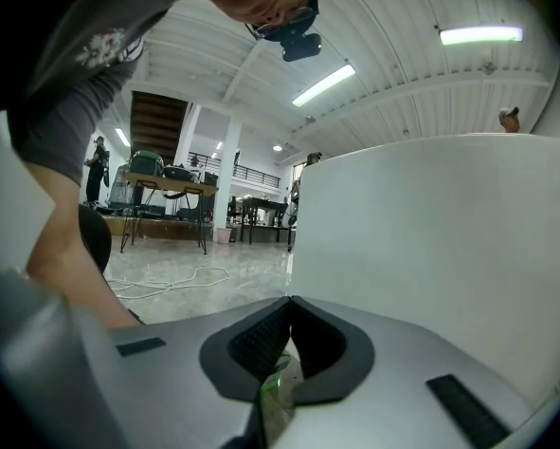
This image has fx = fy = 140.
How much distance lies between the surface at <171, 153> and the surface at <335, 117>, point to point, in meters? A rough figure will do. It comes to 4.17m.
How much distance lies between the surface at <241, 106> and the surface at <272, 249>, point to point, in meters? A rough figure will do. It comes to 3.10m.
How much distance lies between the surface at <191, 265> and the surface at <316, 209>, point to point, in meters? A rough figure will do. It comes to 1.21m.
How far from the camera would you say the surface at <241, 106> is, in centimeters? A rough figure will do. Somewhere near 260cm.
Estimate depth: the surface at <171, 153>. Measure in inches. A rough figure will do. The camera is 125in from the surface at <171, 153>.
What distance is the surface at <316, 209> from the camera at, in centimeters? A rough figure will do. Its depth is about 34cm.
